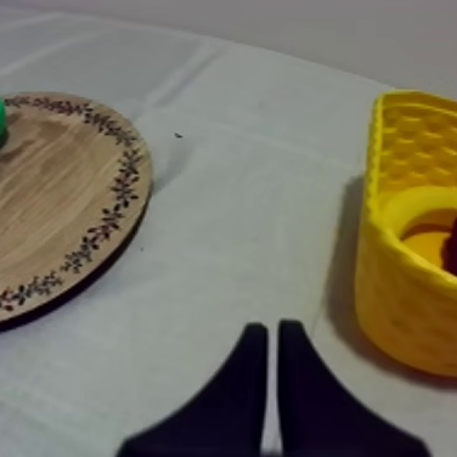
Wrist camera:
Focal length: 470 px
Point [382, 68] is 2.1 cm above the tabletop.
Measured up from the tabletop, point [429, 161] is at 4.8 cm.
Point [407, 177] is 3.3 cm above the tabletop.
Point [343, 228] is 0.0 cm above the tabletop.
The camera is 27.1 cm above the tabletop.
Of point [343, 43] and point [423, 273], point [423, 273] is higher.
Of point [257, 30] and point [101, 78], point [101, 78] is lower.
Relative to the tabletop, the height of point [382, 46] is 5.1 cm.
